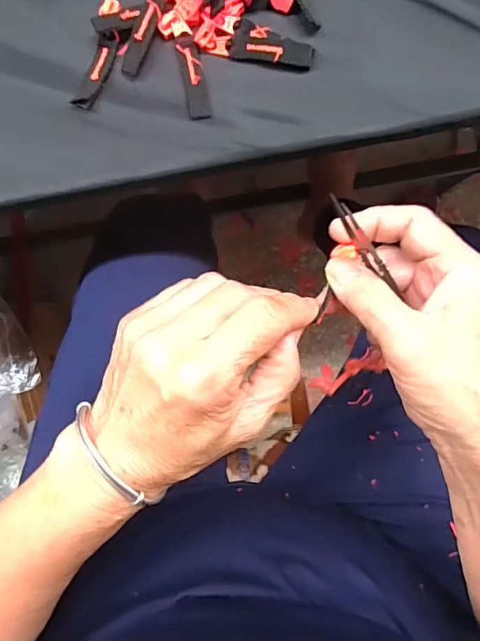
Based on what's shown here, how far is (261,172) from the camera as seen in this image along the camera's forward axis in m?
0.994

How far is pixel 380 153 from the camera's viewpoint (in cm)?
105.9

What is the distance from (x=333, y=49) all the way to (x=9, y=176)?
20.9 centimetres

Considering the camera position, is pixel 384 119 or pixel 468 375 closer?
pixel 468 375

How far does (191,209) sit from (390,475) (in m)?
0.566

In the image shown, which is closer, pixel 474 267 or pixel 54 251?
pixel 474 267

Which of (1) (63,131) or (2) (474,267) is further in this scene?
(1) (63,131)

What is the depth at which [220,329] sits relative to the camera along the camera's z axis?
7.91 inches

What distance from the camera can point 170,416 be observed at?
196 mm

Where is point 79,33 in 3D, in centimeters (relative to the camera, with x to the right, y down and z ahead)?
(-9.6, -17.1, 27.8)

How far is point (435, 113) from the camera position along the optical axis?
0.273 m

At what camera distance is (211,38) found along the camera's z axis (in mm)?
269

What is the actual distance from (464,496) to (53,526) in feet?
0.703

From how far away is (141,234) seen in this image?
82.5cm

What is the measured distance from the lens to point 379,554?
32.7 centimetres

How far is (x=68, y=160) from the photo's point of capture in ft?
0.921

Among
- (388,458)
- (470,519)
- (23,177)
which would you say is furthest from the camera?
(388,458)

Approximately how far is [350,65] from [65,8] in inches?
6.83

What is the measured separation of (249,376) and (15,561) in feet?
0.461

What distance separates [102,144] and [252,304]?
0.491ft

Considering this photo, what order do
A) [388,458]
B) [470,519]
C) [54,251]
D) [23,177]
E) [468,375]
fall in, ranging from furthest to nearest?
[54,251], [388,458], [23,177], [470,519], [468,375]

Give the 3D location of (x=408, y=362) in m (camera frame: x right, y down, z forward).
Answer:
(0.078, 0.020, 0.216)

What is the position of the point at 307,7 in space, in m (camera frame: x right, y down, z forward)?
(0.039, -0.179, 0.266)
